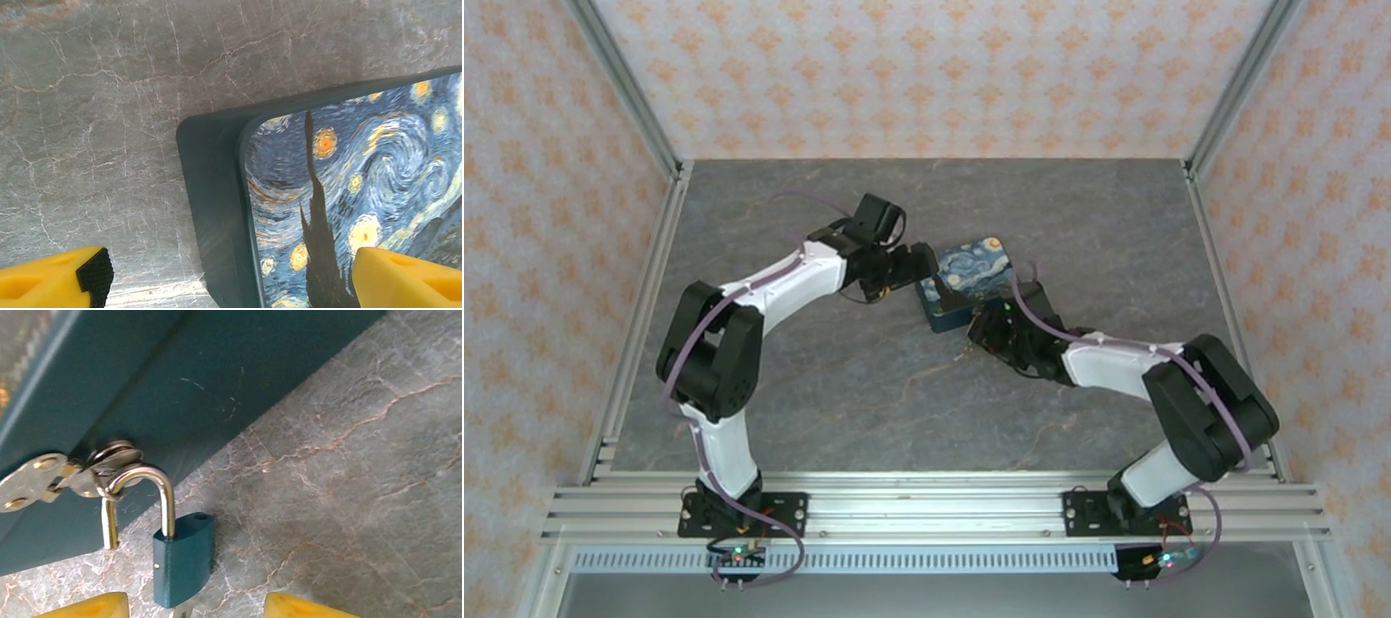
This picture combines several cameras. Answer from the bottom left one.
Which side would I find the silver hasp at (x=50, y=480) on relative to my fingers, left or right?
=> Left.
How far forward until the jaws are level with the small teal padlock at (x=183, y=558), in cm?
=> Around 1.6 centimeters.
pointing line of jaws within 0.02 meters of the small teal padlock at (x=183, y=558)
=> Yes.
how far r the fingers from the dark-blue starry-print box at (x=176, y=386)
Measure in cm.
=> Around 6.1 centimeters.
